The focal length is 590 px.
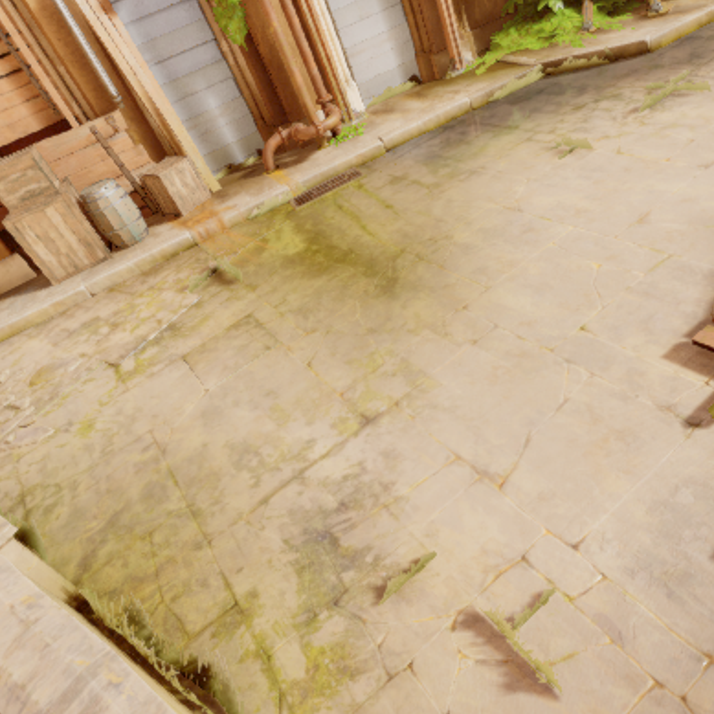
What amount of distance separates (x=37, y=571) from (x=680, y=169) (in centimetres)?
615

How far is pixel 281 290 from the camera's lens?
644cm

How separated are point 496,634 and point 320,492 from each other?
1.56 metres

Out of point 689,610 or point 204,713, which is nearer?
point 689,610

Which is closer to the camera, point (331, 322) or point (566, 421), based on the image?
point (566, 421)

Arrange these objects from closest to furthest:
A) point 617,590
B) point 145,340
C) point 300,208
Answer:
1. point 617,590
2. point 145,340
3. point 300,208

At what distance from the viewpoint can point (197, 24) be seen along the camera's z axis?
8766 millimetres

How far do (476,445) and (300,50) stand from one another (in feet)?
23.3

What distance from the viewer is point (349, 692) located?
2914mm

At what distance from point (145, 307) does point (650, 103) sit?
21.3 feet

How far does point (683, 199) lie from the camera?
16.5 ft

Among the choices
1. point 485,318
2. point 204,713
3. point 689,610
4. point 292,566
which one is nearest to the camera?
point 689,610

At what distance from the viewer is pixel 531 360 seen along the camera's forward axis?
4.19 metres

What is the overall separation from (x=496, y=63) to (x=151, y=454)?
8.25m

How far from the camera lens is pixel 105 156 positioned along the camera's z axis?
8919 mm

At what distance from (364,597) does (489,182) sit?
196 inches

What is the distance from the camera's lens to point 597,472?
10.8ft

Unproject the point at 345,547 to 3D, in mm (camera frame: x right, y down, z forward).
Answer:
(-48, 1158, 3579)

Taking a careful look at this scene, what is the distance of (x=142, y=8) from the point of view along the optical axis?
8.48m

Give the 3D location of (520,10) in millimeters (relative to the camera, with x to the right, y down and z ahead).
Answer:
(2858, -5986, 9912)

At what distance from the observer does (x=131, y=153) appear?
29.5 ft

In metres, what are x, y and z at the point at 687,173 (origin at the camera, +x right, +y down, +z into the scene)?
(3.18, -1.76, 5.31)

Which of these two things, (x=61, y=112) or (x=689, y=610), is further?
(x=61, y=112)
